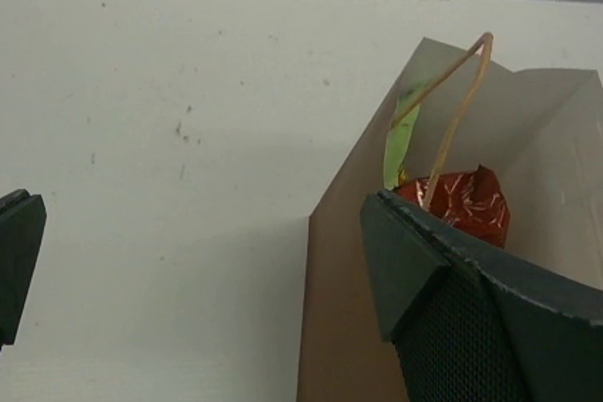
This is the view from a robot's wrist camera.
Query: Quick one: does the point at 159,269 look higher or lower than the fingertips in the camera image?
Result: lower
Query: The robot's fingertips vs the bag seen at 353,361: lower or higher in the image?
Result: higher
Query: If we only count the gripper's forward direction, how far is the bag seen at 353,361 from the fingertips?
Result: about 36 mm
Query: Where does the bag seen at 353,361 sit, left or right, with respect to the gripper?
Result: right
